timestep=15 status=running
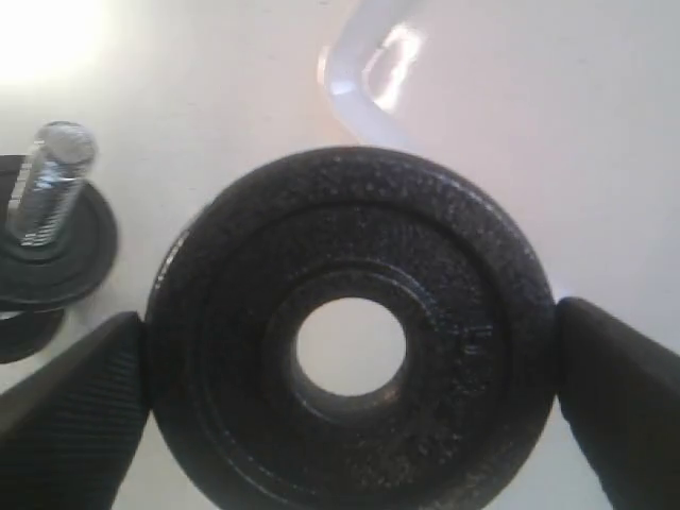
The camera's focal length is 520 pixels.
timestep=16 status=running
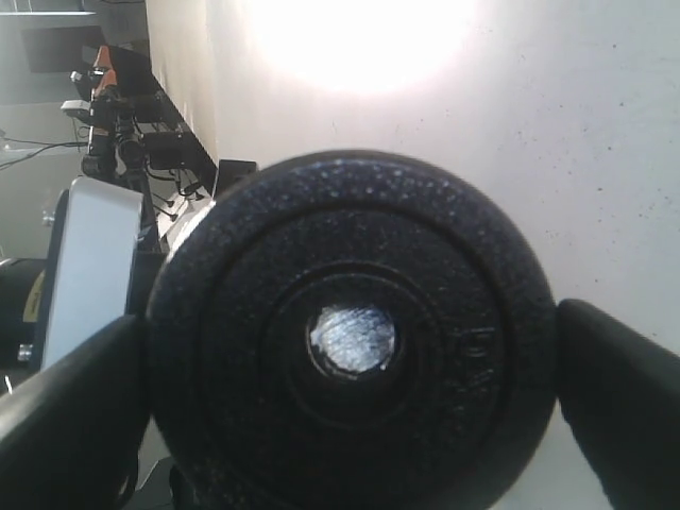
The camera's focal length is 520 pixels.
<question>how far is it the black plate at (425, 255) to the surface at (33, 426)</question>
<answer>Roughly 63 mm in a straight line.</answer>
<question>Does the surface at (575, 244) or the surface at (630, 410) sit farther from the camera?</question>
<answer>Farther: the surface at (575, 244)</answer>
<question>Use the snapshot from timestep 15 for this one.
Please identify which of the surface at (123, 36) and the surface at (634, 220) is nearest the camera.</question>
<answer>Pretty sure it's the surface at (634, 220).</answer>
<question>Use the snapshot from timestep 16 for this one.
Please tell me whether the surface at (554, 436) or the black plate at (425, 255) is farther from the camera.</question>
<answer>Looks like the surface at (554, 436).</answer>
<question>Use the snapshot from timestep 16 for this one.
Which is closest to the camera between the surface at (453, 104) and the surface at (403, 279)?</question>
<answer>The nearer one is the surface at (403, 279).</answer>
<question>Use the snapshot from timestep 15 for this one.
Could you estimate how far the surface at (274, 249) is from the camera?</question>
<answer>Approximately 93 mm.</answer>
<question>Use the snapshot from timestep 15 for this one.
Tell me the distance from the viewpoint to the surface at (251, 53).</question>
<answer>About 314 mm from the camera.</answer>
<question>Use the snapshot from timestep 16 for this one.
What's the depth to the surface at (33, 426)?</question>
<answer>Around 67 mm.</answer>
